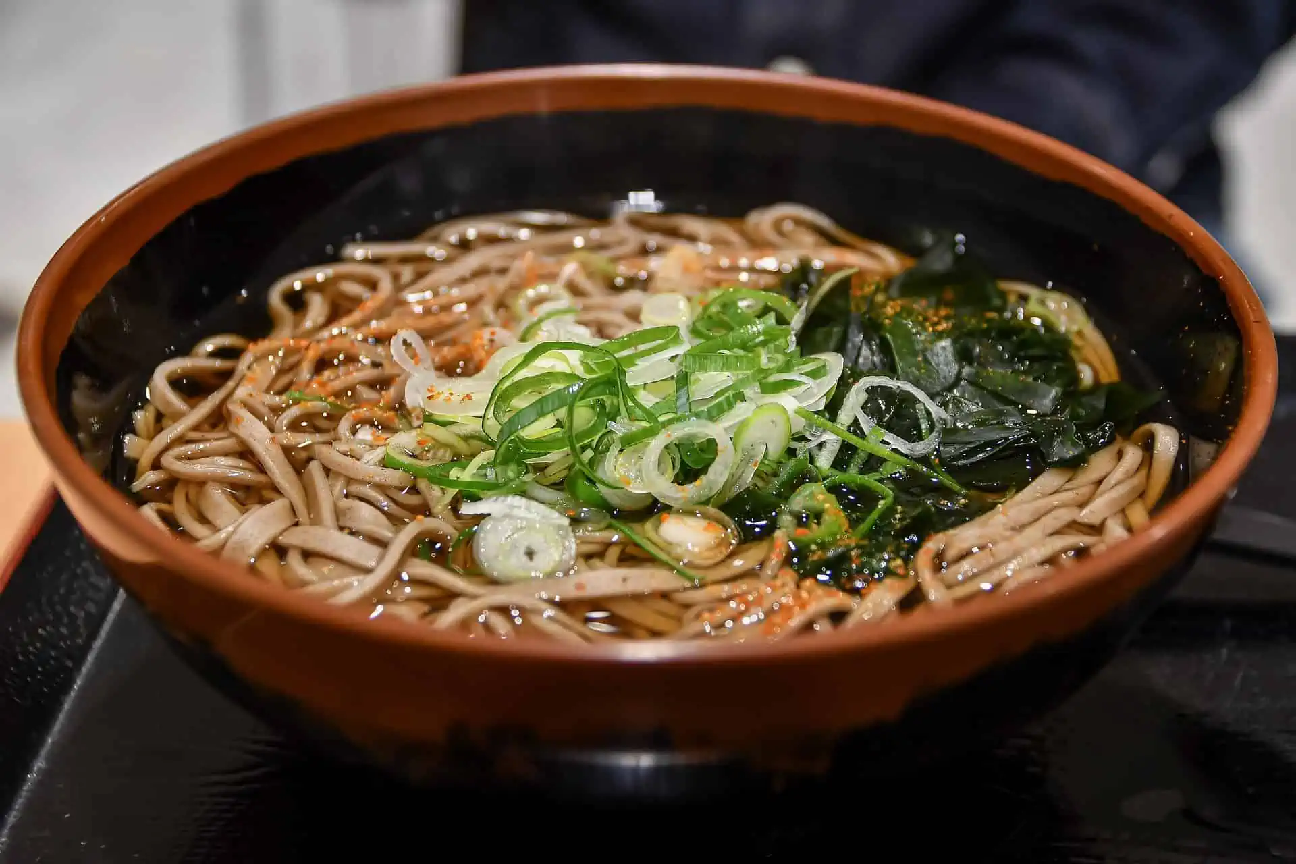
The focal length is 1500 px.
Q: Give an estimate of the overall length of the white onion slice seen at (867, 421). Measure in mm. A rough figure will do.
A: It comes to about 20 mm.
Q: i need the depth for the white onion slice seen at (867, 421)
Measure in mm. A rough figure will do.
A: The white onion slice seen at (867, 421) sits about 233 mm away.
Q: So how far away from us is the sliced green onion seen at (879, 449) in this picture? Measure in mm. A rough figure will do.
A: Approximately 226 mm.
